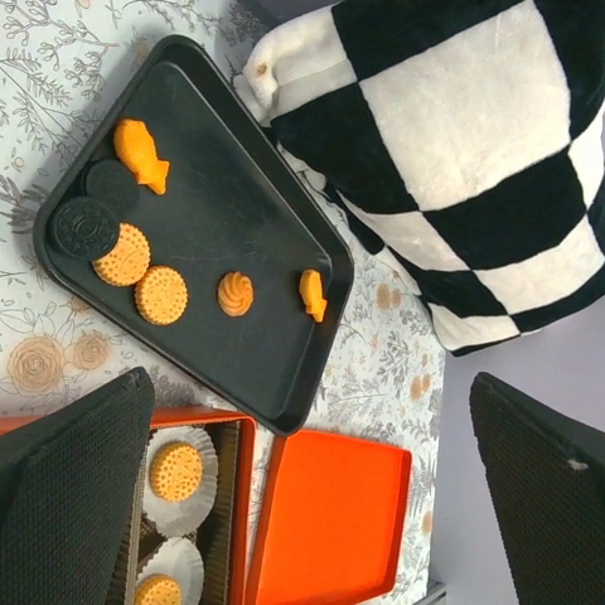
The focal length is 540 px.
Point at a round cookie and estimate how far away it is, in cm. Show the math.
Pixel: (122, 265)
Edge pixels: (108, 283), (142, 235)
Span in pixels = sqrt((142 - 108)**2 + (283 - 235)**2) = 59 px
True span ~ 4.7 cm
Depth = focal length * true span / span in pixels = 540 * 4.7 / 59 = 43.0 cm
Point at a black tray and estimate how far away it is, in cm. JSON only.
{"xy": [233, 219], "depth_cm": 52.5}
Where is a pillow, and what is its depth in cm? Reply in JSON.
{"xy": [430, 97], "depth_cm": 47.0}
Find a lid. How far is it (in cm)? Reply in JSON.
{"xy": [334, 503], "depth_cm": 67.7}
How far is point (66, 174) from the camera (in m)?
0.36
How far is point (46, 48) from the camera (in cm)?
37.3
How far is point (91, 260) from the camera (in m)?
0.38
